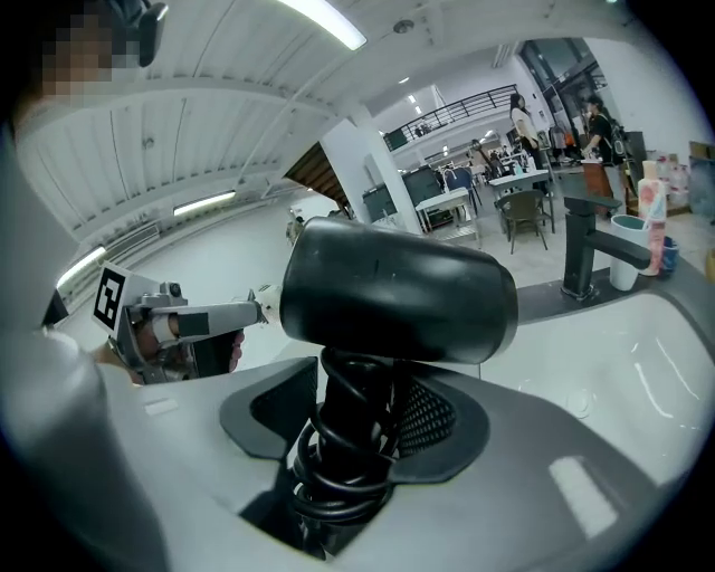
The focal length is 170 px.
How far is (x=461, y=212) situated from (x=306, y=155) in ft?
11.11

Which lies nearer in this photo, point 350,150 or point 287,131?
point 287,131

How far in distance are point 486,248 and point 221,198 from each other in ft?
14.01

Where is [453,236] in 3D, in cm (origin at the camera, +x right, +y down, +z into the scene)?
(138.0, -59.4, 216.6)

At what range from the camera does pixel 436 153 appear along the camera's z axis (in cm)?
601.4

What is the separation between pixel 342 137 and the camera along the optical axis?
297.2 cm

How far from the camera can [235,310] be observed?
0.14 m

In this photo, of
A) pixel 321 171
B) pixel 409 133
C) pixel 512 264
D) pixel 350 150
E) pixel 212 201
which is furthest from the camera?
pixel 409 133

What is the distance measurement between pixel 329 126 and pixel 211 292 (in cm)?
403.3

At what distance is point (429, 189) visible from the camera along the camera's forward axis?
2349 mm

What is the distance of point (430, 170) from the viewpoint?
7.257 ft

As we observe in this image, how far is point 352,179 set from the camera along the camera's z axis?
3.00 metres

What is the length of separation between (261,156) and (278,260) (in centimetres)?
263.0

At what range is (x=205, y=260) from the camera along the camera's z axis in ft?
9.85

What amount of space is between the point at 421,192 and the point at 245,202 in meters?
4.14

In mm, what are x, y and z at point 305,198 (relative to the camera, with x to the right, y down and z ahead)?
(-1708, -2710, 5286)

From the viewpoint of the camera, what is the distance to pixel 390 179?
2.28m

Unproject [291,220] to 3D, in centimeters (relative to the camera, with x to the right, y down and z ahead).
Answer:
(-197.6, -175.1, 480.5)

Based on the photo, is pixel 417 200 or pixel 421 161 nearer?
pixel 417 200

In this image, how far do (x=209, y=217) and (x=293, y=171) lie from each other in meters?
2.22

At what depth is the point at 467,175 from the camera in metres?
2.10

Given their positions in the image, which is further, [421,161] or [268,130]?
[421,161]

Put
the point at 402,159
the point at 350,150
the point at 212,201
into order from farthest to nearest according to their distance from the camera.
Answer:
the point at 402,159, the point at 350,150, the point at 212,201
